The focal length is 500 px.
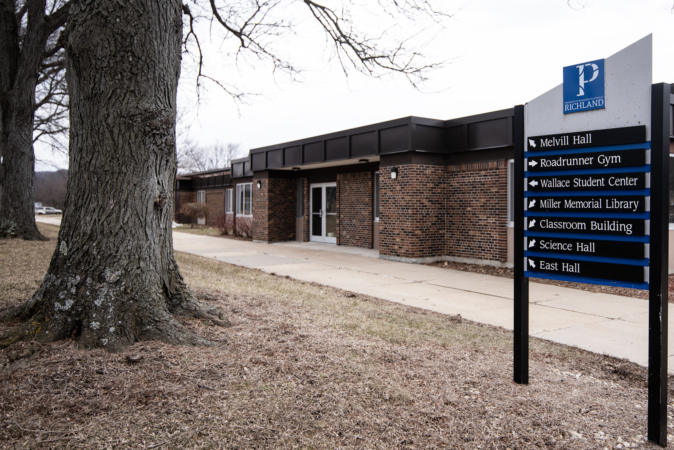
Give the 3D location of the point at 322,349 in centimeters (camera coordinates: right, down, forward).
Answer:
(-14, 115, 455)

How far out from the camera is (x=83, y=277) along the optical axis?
4.08 m

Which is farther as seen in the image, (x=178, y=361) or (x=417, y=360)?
(x=417, y=360)

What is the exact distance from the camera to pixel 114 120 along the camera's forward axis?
4.26 meters

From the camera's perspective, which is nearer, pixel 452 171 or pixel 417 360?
pixel 417 360

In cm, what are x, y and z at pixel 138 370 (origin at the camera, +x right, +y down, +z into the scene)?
(-144, 105, 358)

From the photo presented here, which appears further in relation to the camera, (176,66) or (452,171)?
(452,171)

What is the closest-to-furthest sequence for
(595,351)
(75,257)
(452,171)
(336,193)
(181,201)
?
1. (75,257)
2. (595,351)
3. (452,171)
4. (336,193)
5. (181,201)

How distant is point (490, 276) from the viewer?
10.8 metres

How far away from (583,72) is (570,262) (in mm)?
1431

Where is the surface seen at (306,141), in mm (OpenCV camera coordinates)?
(-1028, -2869, 17133)

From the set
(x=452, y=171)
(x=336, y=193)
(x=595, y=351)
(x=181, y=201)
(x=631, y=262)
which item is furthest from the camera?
(x=181, y=201)

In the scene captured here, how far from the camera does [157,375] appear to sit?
353 cm

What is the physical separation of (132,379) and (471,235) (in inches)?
413

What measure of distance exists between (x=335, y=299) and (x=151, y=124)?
4.14 m

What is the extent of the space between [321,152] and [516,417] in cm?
1356

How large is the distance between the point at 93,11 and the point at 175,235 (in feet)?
62.7

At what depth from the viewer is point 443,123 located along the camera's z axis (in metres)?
13.2

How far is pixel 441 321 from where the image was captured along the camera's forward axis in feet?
20.9

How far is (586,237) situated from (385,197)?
10039 millimetres

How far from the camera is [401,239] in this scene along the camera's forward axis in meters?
13.1

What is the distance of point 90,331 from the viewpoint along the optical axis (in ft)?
12.8

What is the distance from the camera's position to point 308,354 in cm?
438
